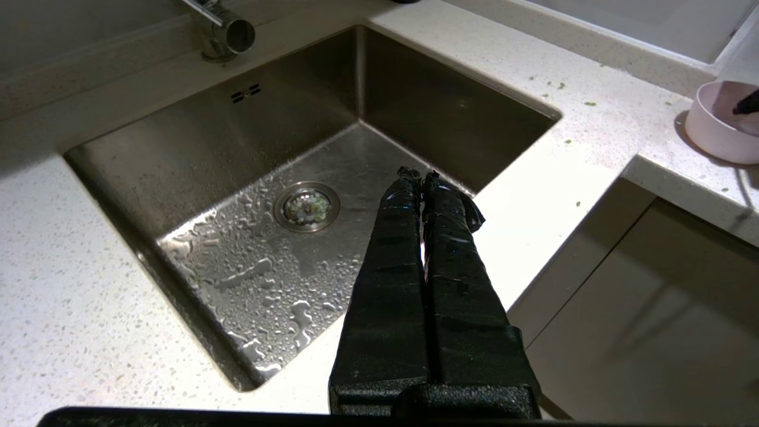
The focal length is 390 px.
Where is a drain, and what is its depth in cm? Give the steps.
Location: (306, 205)
Edges: (274, 206), (340, 206)
Apparent size = 340 - 274 = 66 px
Physical size ≈ 11.4 cm
Depth = focal length * physical size / apparent size = 390 * 11.4 / 66 = 67.4 cm
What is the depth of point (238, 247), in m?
0.615
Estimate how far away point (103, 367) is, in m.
0.291
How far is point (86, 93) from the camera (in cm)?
51.2
